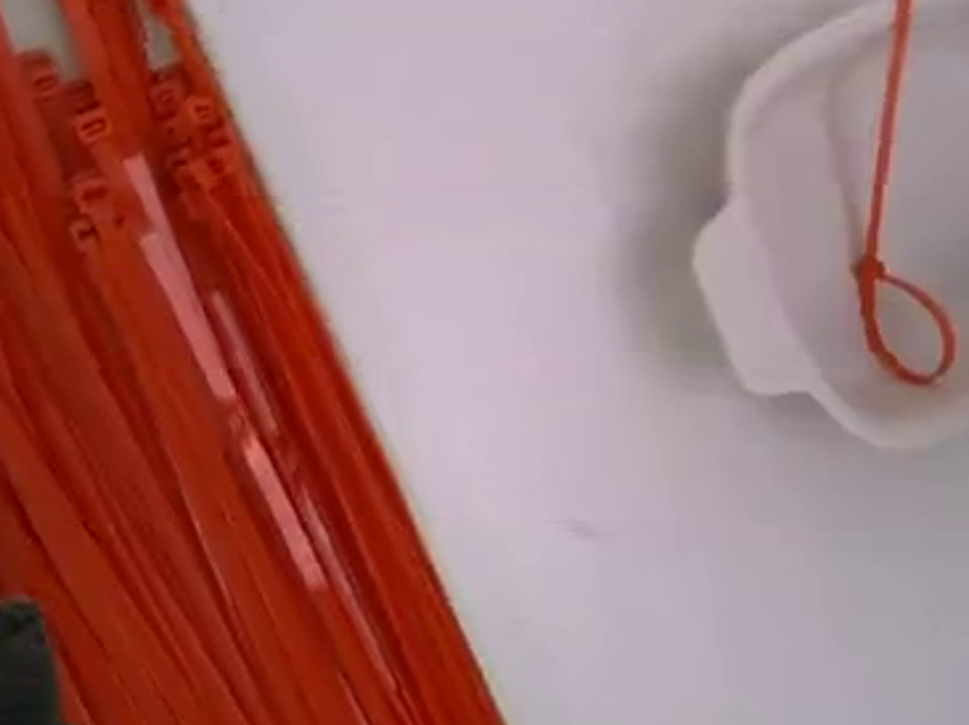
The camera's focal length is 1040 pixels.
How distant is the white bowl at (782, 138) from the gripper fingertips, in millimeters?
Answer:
313
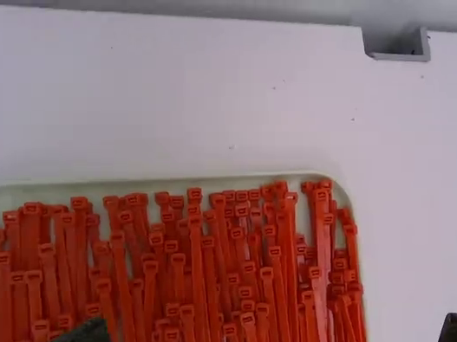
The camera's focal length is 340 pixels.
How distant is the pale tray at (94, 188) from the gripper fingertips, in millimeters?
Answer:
188
